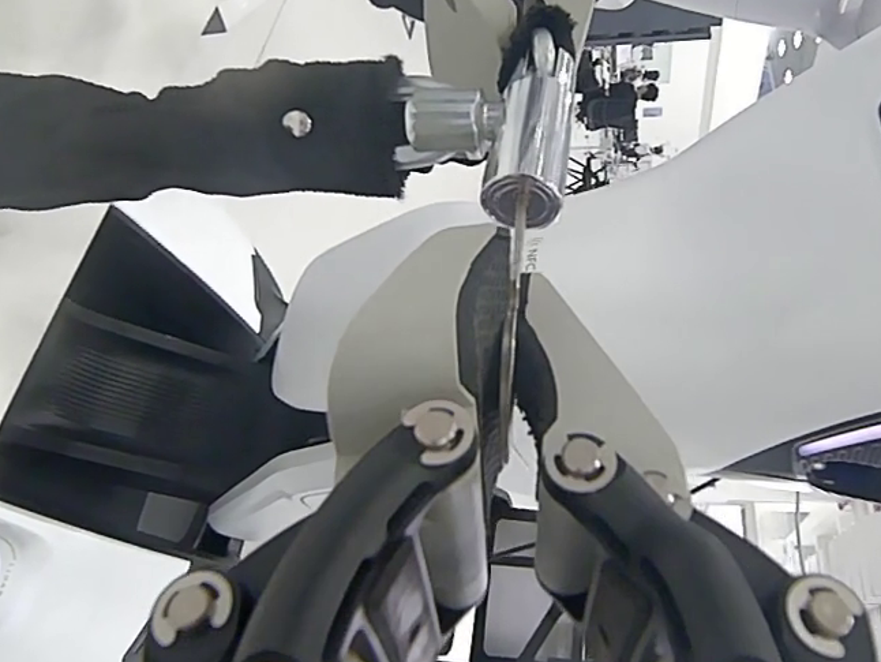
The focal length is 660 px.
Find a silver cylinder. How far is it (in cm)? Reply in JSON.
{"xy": [529, 154], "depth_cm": 14.6}
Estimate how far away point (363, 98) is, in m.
0.153
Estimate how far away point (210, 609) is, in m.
0.071
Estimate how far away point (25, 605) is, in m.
0.543
